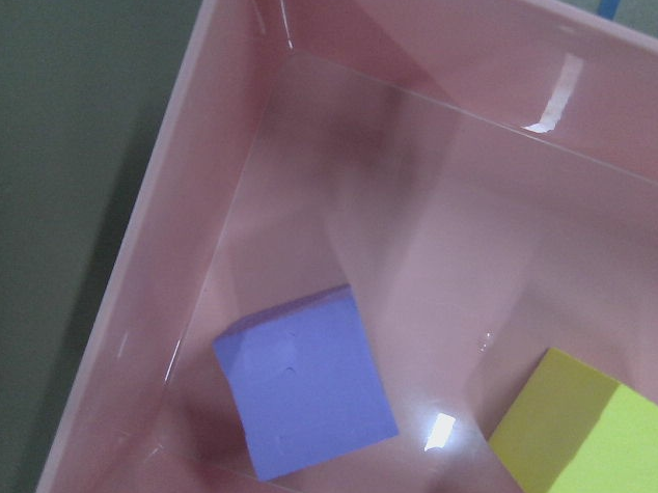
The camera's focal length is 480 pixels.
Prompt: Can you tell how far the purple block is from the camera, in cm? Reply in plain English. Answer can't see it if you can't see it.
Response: About 19.2 cm from the camera.

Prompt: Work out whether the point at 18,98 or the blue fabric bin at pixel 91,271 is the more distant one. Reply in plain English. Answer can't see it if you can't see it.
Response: can't see it

